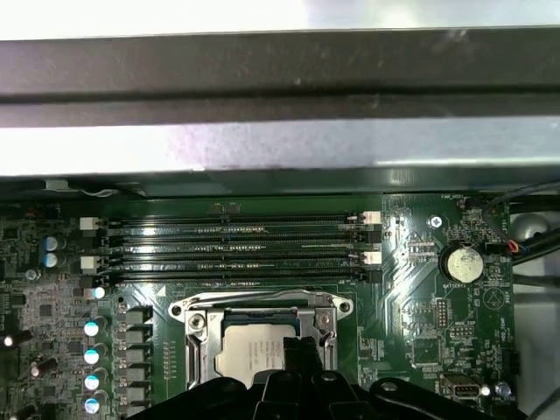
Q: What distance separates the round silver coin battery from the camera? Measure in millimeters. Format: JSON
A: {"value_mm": 189}
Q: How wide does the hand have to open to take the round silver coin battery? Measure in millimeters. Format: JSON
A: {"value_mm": 21}
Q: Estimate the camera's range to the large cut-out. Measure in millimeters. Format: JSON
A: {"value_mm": 193}
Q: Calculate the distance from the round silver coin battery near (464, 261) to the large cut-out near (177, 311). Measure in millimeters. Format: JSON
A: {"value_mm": 161}
